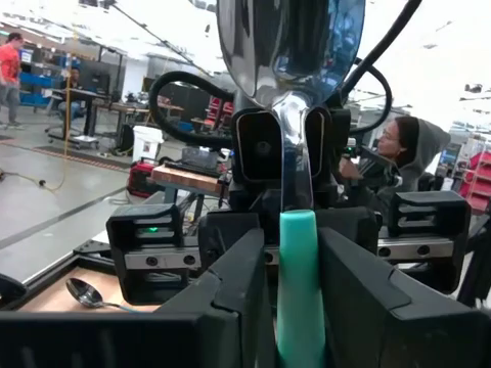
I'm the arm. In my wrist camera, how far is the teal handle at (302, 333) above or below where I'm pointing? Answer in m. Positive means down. +0.020
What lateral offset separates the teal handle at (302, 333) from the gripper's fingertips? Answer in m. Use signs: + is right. +0.002
